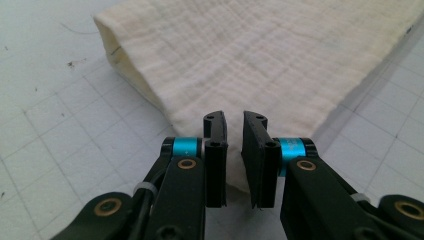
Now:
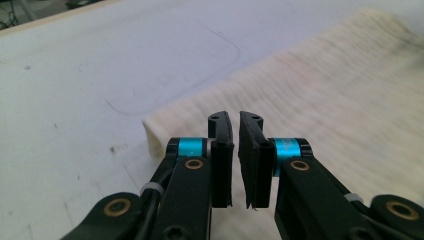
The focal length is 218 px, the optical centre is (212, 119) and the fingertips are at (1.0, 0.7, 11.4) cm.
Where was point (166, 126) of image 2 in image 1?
[118, 20]
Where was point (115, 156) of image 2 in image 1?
[74, 69]
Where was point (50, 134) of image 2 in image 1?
[2, 55]
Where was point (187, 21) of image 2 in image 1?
out of view
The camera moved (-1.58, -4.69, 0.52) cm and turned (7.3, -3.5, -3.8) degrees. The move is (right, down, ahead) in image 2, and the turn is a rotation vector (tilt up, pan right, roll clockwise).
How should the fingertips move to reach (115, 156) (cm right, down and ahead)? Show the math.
In image 1: (74, 69)
Lens distortion: small
Without the rotation = (74, 69) rotated by (-7.3, 3.5, 3.8) degrees = (97, 91)
Disparity in y = 91 - 156 = -65 px
Pixels from centre = 91 - 119 = -28 px
Depth = (focal length * move down - pixels from centre * move ahead) / disparity = (218 * (-4.69) - (-28) * 0.52) / (-65) = (-1022.42 - (-14.56)) / (-65) = -1007.86 / (-65) = 15.5 cm
Right of the camera = (x - centre x) * depth / focal length = (115 - 212) * 15.5 / 218 = -6.9 cm
Down from the camera = (y - centre y) * depth / focal length = (156 - 119) * 15.5 / 218 = 2.6 cm
From the fingertips = (right, down, depth) - fingertips = (-6.9, 2.6, 15.5) - (1.0, 0.7, 11.4) = (-7.9, 1.9, 4.1) cm
Is that point where the fingertips would close? no
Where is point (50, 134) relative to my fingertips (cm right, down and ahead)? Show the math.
In image 1: (2, 55)
Lens distortion: small
Without the rotation = (2, 55) rotated by (-7.3, 3.5, 3.8) degrees = (35, 75)
Disparity in y = 75 - 134 = -59 px
Pixels from centre = 75 - 119 = -44 px
Depth = (focal length * move down - pixels from centre * move ahead) / disparity = (218 * (-4.69) - (-44) * 0.52) / (-59) = (-1022.42 - (-22.88)) / (-59) = -999.54 / (-59) = 16.9 cm
Right of the camera: about -12.7 cm
Down from the camera: about 1.1 cm
From the fingertips = (right, down, depth) - fingertips = (-12.7, 1.1, 16.9) - (1.0, 0.7, 11.4) = (-13.7, 0.4, 5.5) cm
Is that point where the fingertips would close? no
